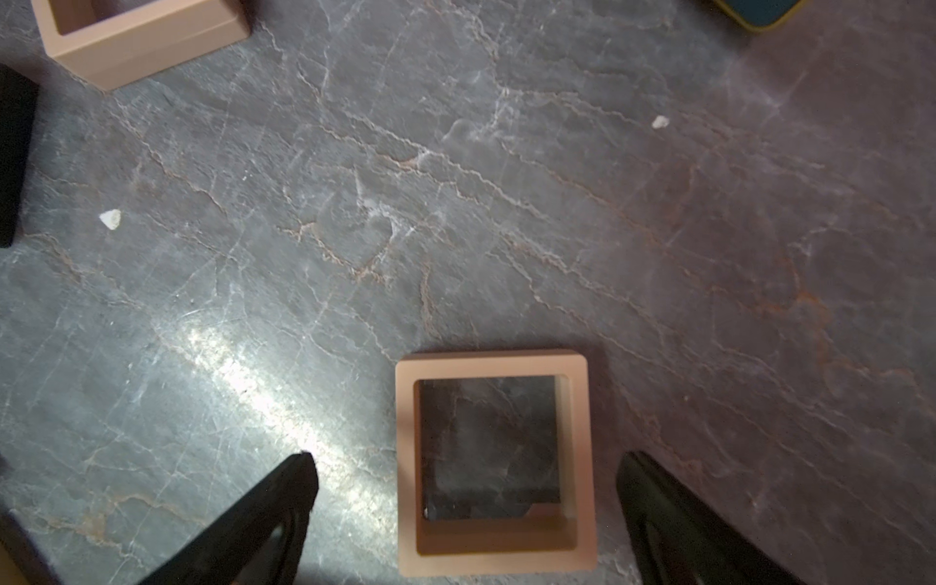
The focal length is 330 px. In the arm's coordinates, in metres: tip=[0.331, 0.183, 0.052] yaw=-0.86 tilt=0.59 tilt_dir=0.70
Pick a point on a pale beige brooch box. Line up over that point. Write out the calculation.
Pale beige brooch box: pixel (493, 462)
Where the gripper would land: (462, 431)
Gap right in the image ≈ 0.013 m
Gap up in the image ≈ -0.013 m
Image right, in the arm's axes = (cos(yaw), sin(yaw)) = (cos(-0.86), sin(-0.86)) = (0.652, -0.758)
Image up, in the arm's axes = (-sin(yaw), cos(yaw)) = (0.758, 0.652)
Move = gap right * image right + gap up * image up = 0.013 * (0.652, -0.758) + (-0.013) * (0.758, 0.652) = (-0.001, -0.018) m
Target = tip + move = (0.331, 0.183) + (-0.001, -0.018) = (0.330, 0.165) m
Length of the move = sqrt((-0.001)^2 + (-0.018)^2) = 0.018 m
Lined up before moving (within 0.02 m)? 0.018 < 0.02, so yes
